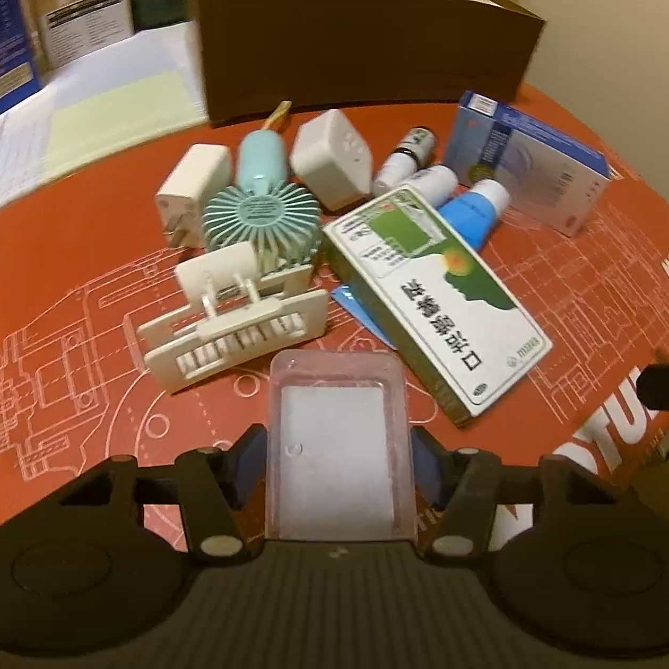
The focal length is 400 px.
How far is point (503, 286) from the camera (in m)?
0.176
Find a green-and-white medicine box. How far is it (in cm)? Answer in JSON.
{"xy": [433, 302], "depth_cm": 17.2}
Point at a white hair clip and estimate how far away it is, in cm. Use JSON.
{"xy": [232, 329], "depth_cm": 15.0}
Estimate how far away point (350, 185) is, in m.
0.219
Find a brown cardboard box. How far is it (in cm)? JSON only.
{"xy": [370, 48], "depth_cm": 26.4}
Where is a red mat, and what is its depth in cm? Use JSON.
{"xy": [587, 296], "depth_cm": 23.5}
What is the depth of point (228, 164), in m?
0.214
